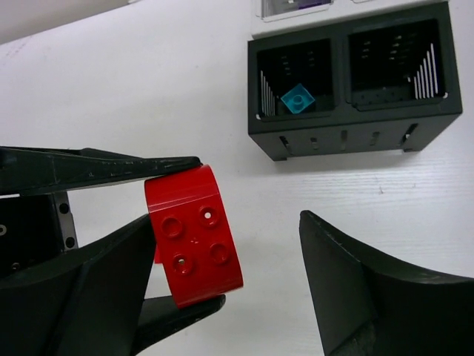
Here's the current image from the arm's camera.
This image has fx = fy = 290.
[request] If the arms must not cross, with one working from the image's left and the other from its right, which object goes to the right arm, the large red lego near (194, 236) or the teal lego near (298, 99)?
[reply] The teal lego.
[request] Starting at the teal lego near (298, 99) in the picture, which horizontal direction leads away from the large red lego near (194, 236), left or right?
[reply] Right.
